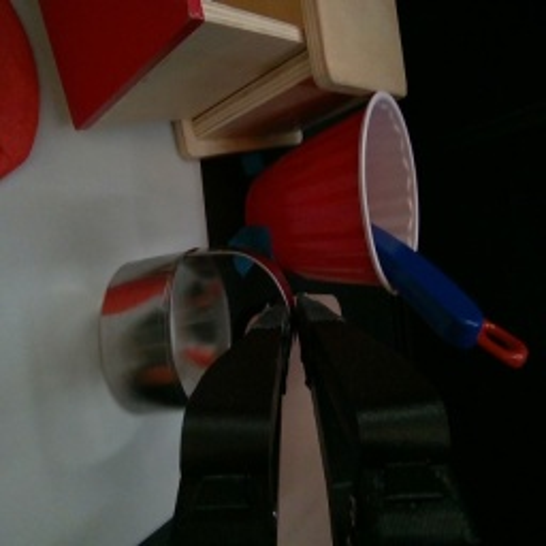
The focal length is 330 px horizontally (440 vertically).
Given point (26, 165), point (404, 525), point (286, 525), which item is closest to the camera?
point (404, 525)

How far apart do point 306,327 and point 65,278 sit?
0.12 m

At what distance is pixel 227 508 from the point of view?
0.07 metres

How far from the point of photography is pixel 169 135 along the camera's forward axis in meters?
0.21

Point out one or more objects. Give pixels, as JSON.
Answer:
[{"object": "round metal cutter", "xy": [167, 327]}]

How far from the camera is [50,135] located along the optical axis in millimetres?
158

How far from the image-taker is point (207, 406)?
74 mm

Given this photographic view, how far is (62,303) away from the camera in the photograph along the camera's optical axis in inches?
6.20

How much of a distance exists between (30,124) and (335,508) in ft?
0.54

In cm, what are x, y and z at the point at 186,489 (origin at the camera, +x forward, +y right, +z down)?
(6.9, -1.8, 3.4)

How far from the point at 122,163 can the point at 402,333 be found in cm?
43.7

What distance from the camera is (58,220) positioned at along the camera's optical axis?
6.23 inches

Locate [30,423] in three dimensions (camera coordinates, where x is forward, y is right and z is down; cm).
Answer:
(14.4, -10.6, 4.9)

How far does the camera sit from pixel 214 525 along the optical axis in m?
0.07

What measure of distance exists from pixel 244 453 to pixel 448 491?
0.140 ft

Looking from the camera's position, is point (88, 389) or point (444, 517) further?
point (88, 389)

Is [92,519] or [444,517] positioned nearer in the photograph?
[444,517]

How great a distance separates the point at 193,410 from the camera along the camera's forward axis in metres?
0.07
